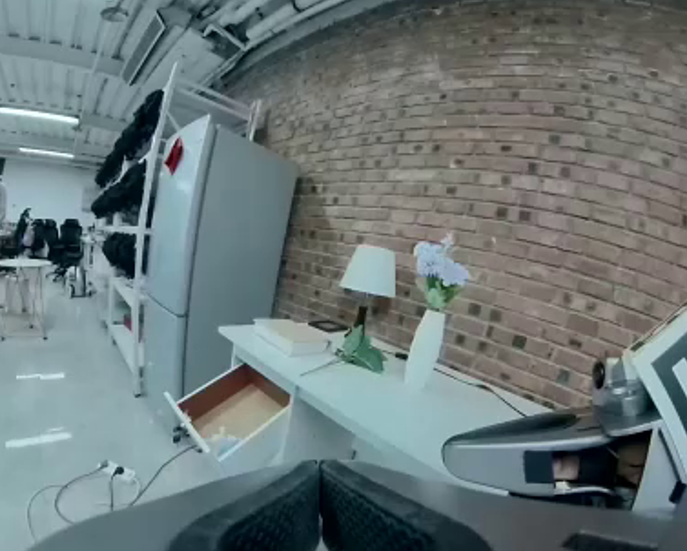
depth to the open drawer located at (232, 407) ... 0.80 metres
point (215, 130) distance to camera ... 1.05 metres
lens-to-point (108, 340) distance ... 1.90 metres
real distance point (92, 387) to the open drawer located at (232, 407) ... 1.30 metres
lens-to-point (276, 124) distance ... 1.74 metres
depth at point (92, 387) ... 1.22 metres
